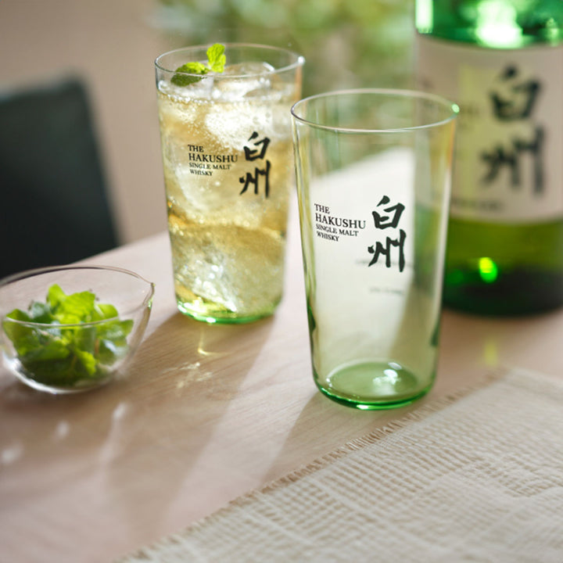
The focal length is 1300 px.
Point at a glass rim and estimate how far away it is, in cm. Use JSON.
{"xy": [377, 93], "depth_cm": 63.0}
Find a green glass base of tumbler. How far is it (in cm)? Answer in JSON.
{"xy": [372, 385], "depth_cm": 59.0}
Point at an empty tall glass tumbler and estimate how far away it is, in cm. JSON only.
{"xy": [374, 239], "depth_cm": 56.3}
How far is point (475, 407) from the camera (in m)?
0.598
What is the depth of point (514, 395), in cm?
60.9
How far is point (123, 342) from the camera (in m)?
0.595
